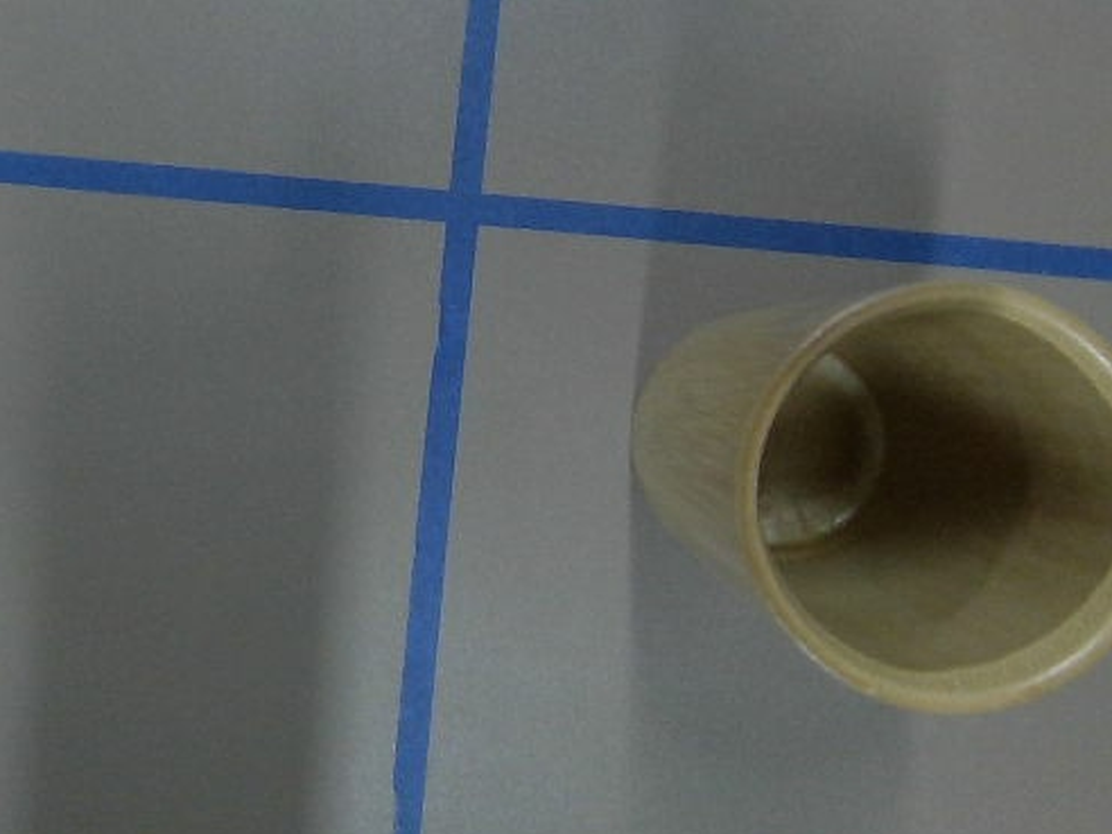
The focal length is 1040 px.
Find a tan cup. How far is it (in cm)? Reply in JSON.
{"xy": [927, 464], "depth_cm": 29.0}
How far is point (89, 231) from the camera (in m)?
0.323
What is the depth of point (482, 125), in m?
0.323
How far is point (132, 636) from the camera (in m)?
0.322
